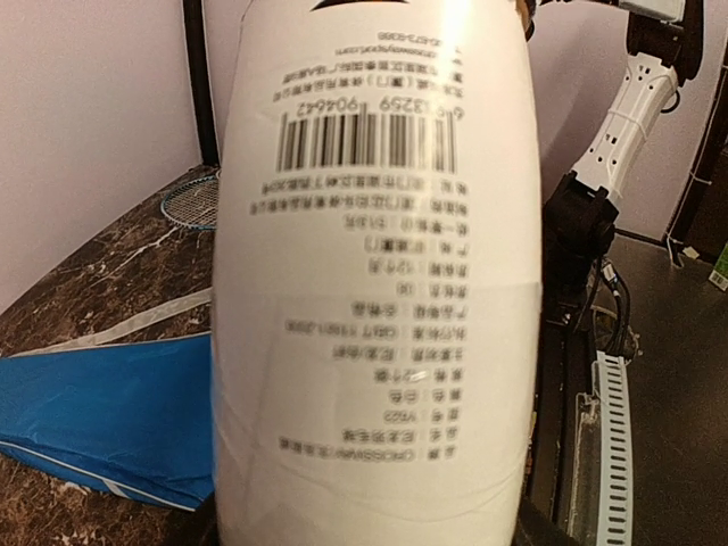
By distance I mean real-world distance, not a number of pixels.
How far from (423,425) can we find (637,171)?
0.74 m

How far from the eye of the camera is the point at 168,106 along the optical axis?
719mm

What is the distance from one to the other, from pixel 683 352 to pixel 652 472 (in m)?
0.21

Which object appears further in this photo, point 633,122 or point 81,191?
point 81,191

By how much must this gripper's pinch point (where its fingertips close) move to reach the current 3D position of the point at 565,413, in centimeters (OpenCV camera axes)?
(21.3, 8.8, 24.9)

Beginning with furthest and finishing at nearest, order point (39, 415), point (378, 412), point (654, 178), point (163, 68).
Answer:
point (163, 68) → point (654, 178) → point (39, 415) → point (378, 412)

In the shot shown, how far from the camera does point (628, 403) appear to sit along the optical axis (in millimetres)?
339

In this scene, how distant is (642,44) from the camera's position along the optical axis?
327mm

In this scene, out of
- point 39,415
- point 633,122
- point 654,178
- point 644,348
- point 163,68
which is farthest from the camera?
point 163,68

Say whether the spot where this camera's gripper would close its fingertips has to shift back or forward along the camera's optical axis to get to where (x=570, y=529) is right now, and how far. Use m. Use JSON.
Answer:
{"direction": "back", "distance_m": 0.034}

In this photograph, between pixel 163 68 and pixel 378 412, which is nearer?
pixel 378 412

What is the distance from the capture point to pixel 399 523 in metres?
0.04

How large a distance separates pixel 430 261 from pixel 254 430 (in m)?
0.03

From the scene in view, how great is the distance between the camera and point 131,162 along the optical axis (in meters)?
0.67

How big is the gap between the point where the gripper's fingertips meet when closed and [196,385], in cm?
30.7

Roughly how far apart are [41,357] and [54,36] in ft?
1.64

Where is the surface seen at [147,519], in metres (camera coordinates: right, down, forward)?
(-0.042, 0.049, 0.060)

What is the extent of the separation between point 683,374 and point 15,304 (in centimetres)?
95.2

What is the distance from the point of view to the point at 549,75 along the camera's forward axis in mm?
534

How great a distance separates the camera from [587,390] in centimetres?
35.8

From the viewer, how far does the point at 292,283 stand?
0.143 feet

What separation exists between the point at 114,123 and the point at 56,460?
0.59 meters

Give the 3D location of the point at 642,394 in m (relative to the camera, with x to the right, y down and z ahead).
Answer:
(0.326, 0.136, 0.345)

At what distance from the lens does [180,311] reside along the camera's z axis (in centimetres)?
45.3

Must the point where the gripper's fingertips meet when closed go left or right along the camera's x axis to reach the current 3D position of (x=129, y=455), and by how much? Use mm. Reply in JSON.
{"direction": "left", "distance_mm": 200}

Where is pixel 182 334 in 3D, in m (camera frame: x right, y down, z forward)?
(-0.200, 0.070, 0.422)

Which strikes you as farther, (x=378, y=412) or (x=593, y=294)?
(x=593, y=294)
